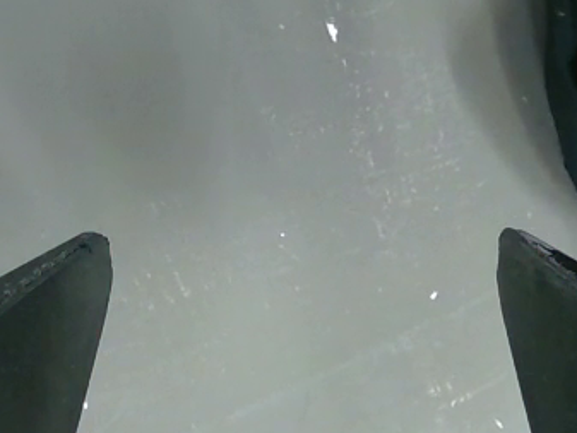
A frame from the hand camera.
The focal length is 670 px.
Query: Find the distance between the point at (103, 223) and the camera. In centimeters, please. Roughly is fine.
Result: ~21 cm
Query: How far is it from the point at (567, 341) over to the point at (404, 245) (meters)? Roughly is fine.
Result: ~0.13 m
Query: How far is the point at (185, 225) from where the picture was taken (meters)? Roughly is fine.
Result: ~0.22 m
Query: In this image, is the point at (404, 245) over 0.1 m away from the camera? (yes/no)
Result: Yes
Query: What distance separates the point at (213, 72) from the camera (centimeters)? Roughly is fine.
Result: ~20 cm
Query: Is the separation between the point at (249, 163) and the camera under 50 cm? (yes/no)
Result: Yes
